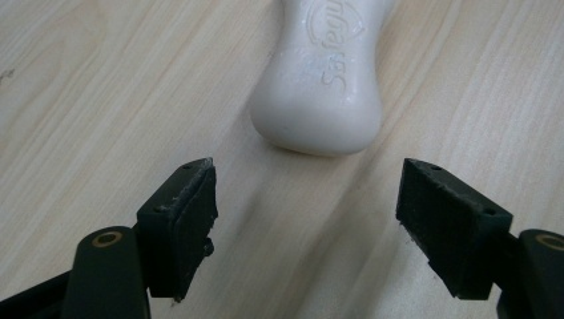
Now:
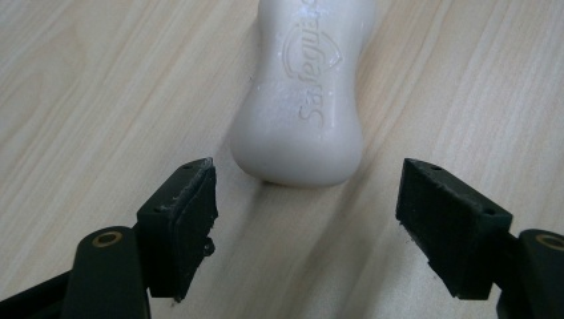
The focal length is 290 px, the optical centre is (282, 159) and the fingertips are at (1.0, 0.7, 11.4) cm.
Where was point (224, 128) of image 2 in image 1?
[242, 98]
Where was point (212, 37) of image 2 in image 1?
[232, 11]
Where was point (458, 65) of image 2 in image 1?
[477, 45]
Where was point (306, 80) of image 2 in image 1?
[329, 47]
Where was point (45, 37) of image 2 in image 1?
[68, 6]
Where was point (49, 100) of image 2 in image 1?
[70, 66]
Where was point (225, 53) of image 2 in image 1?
[245, 27]
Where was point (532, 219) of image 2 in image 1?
[537, 218]
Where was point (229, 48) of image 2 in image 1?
[249, 22]
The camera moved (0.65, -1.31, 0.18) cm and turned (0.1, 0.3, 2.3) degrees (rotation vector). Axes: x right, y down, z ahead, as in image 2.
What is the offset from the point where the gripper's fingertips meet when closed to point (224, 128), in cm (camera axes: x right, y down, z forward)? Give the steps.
Same point in image 1: (242, 98)
Lens distortion: small
With the camera's turn undone = (242, 98) rotated by (-0.1, -0.3, -2.3) degrees = (238, 100)
Disparity in y = 100 - 128 = -28 px
Pixels from centre = 100 - 159 = -59 px
Depth = (focal length * move down - pixels from centre * move ahead) / disparity = (290 * (-1.31) - (-59) * 0.18) / (-28) = (-379.9 - (-10.62)) / (-28) = -369.28 / (-28) = 13.2 cm
Right of the camera = (x - centre x) * depth / focal length = (224 - 282) * 13.2 / 290 = -2.6 cm
Down from the camera = (y - centre y) * depth / focal length = (128 - 159) * 13.2 / 290 = -1.4 cm
Offset = (right, down, depth) - fingertips = (-2.6, -1.4, 13.2) - (1.0, 0.7, 11.4) = (-3.6, -2.1, 1.8) cm
Would closing now pinch that exact spot? no
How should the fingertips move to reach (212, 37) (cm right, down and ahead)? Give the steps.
Same point in image 1: (232, 11)
Lens distortion: small
With the camera's turn undone = (232, 11) rotated by (-0.1, -0.3, -2.3) degrees = (225, 14)
Disparity in y = 14 - 37 = -23 px
Pixels from centre = 14 - 159 = -145 px
Depth = (focal length * move down - pixels from centre * move ahead) / disparity = (290 * (-1.31) - (-145) * 0.18) / (-23) = (-379.9 - (-26.1)) / (-23) = -353.8 / (-23) = 15.4 cm
Right of the camera = (x - centre x) * depth / focal length = (212 - 282) * 15.4 / 290 = -3.7 cm
Down from the camera = (y - centre y) * depth / focal length = (37 - 159) * 15.4 / 290 = -6.5 cm
Offset = (right, down, depth) - fingertips = (-3.7, -6.5, 15.4) - (1.0, 0.7, 11.4) = (-4.7, -7.2, 4.0) cm
Would closing now pinch that exact spot? no
